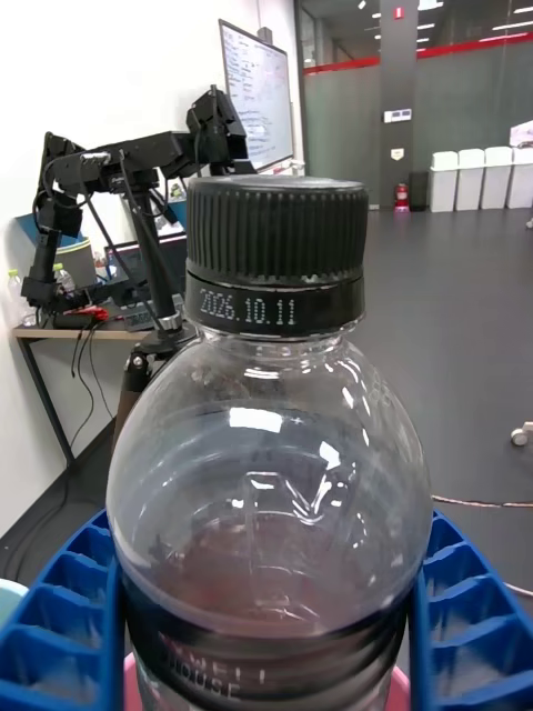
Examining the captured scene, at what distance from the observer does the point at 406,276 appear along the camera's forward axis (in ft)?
12.057

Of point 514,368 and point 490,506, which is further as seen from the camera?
point 514,368

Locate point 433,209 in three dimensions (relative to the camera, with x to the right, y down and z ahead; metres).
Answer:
(2.255, -1.972, 5.707)

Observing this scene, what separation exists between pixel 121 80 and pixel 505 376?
240.8 centimetres

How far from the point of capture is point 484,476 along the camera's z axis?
1.657 metres

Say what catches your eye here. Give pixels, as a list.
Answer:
- dark ridged cap (278, 232)
- PET bottle (273, 467)

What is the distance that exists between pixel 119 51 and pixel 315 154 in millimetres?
4479

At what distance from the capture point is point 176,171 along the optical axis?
1.866 feet

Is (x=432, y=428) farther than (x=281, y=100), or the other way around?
(x=281, y=100)

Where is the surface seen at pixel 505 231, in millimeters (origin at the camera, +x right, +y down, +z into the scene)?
(2571, -1348, 4563)

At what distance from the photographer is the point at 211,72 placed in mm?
3064

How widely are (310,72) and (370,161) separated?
137.1cm

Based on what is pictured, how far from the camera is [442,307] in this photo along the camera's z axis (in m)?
3.051

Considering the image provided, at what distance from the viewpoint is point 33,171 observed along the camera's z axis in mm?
1605

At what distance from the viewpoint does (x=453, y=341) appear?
8.519 feet

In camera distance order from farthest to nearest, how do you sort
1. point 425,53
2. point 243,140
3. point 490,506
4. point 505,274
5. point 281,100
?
point 425,53 > point 281,100 > point 505,274 > point 490,506 > point 243,140

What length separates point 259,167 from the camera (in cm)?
328.9

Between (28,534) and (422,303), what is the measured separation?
2.737m
